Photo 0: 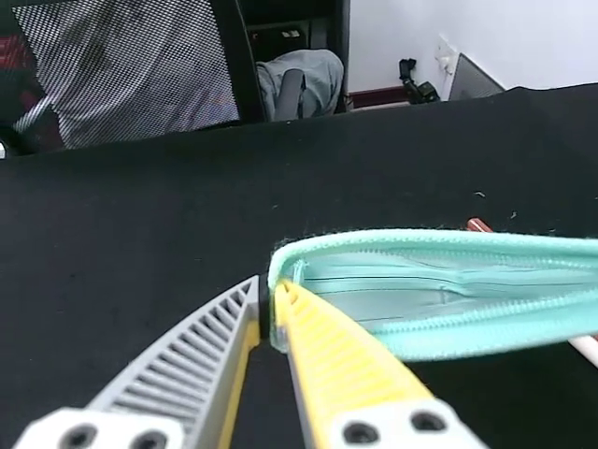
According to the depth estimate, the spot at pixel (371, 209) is 15 in from the camera.
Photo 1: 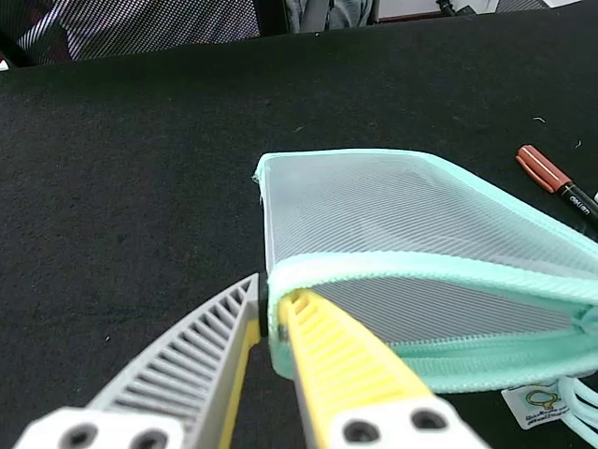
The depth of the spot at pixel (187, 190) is 12 in.
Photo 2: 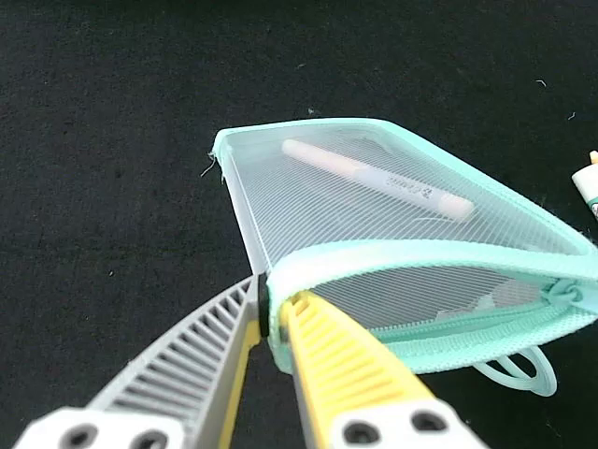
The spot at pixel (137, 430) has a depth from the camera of 3 in.
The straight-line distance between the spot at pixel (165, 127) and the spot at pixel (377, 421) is 11 in.
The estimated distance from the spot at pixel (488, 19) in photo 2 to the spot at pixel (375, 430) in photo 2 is 14 in.
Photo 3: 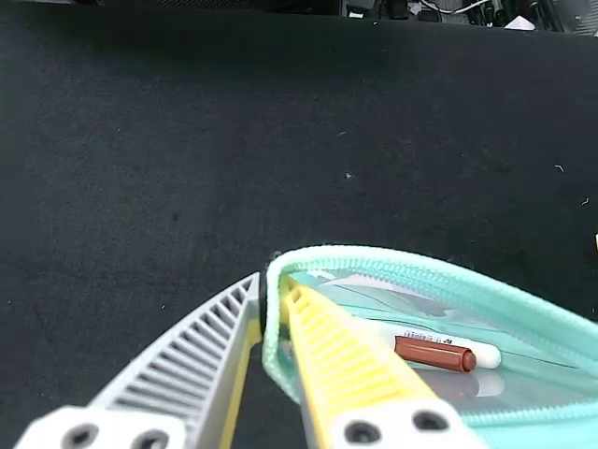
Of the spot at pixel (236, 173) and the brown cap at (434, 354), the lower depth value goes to the brown cap at (434, 354).
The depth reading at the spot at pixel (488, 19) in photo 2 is 13 in.
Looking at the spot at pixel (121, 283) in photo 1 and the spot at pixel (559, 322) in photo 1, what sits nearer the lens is the spot at pixel (559, 322) in photo 1.
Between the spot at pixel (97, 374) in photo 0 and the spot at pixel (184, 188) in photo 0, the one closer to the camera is the spot at pixel (97, 374) in photo 0.
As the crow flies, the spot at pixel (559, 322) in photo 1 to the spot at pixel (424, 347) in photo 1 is 2 in.
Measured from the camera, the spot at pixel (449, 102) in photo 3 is 12 in away.
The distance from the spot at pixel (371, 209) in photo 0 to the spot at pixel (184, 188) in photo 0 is 7 in.
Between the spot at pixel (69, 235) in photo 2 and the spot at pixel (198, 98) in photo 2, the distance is 5 in.
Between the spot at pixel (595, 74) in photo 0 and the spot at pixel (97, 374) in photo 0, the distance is 38 in.
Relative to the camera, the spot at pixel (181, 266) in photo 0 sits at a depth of 14 in.
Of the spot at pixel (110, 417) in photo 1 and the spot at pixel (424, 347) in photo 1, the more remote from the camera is the spot at pixel (424, 347) in photo 1.
